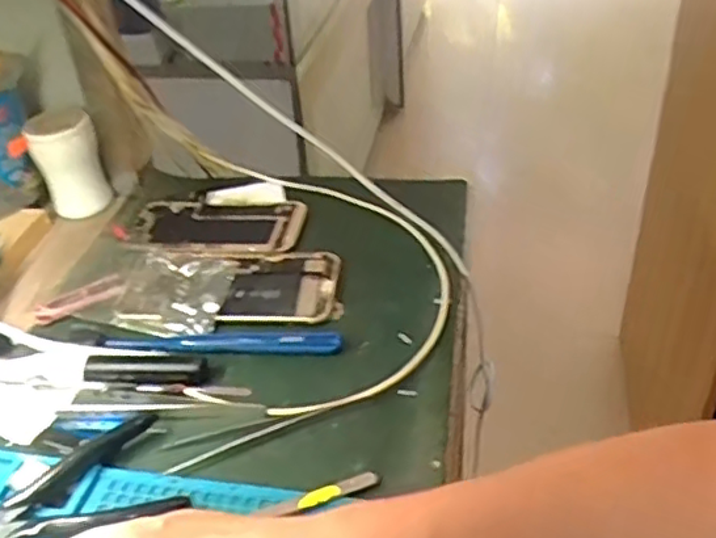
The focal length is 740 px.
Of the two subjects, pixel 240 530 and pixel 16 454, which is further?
pixel 16 454

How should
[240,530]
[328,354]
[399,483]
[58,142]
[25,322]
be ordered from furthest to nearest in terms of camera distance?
[58,142]
[25,322]
[328,354]
[399,483]
[240,530]

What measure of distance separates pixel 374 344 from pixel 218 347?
0.10m

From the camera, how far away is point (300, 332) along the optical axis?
0.50 metres

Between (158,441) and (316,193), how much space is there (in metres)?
0.28

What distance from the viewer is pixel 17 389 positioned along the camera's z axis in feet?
1.55

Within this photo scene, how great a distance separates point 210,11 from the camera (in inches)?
48.28

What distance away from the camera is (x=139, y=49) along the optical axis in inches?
49.58

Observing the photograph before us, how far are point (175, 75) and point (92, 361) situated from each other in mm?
892

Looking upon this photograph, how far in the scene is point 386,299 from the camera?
526mm

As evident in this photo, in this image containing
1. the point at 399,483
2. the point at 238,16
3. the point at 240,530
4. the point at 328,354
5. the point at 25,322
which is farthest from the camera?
the point at 238,16

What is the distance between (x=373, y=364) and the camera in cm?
47.6

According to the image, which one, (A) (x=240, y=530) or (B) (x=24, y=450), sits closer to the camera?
(A) (x=240, y=530)

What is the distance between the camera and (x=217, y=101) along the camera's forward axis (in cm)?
127.9

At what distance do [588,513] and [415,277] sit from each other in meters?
0.27

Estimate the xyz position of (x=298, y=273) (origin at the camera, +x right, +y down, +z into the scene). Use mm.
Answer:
(-45, 3, 553)

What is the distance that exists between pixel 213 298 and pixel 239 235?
91 millimetres

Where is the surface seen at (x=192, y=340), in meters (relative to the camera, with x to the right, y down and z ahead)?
(-0.111, 0.048, 0.495)

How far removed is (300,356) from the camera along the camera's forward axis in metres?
0.48

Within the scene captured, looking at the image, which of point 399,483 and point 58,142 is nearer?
point 399,483

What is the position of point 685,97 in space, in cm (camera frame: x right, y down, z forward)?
(39.6, -20.7, 89.1)

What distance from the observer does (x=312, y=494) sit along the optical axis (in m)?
0.39

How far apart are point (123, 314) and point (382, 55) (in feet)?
6.17
